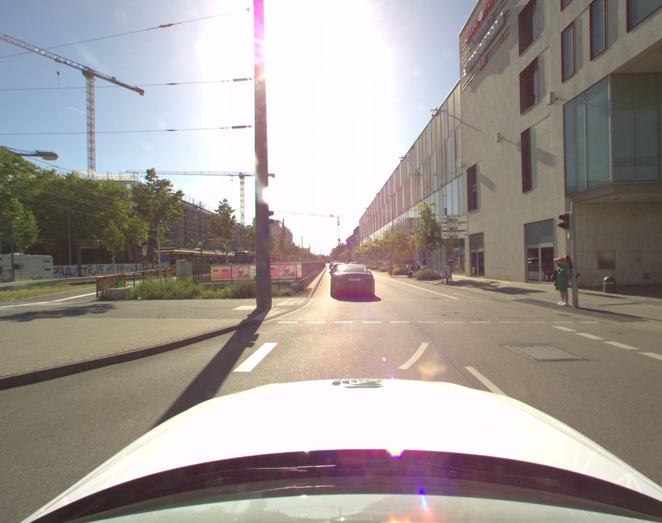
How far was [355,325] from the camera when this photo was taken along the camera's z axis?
7.35 metres

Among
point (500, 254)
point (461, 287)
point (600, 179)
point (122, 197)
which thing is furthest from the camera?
point (122, 197)

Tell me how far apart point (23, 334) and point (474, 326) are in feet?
30.5

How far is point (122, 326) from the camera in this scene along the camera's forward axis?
23.4 feet

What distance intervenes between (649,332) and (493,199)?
1695cm

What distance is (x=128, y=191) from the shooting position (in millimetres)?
15889

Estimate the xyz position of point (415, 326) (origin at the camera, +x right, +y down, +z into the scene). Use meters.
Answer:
(1.97, 1.50, 7.01)

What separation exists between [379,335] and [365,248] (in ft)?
199

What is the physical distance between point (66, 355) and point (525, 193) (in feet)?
68.7

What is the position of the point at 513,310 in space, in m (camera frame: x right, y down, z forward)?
(5.85, 1.55, 9.48)

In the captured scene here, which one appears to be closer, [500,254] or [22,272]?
[500,254]

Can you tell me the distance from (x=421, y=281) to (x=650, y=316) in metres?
17.0

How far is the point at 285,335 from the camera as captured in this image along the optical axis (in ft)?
21.6

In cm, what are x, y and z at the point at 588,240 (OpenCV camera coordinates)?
(1293, -103, 1457)

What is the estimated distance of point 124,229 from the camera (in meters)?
57.8

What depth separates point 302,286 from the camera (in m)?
16.9

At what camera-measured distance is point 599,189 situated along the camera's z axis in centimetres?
1301

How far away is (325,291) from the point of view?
53.5 feet

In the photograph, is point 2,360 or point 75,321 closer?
point 2,360

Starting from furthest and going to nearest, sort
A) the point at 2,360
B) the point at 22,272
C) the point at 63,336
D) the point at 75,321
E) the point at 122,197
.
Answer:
the point at 122,197 > the point at 22,272 > the point at 75,321 > the point at 63,336 > the point at 2,360

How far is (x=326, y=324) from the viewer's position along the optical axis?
7.65 meters

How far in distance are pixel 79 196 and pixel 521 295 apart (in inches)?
2536
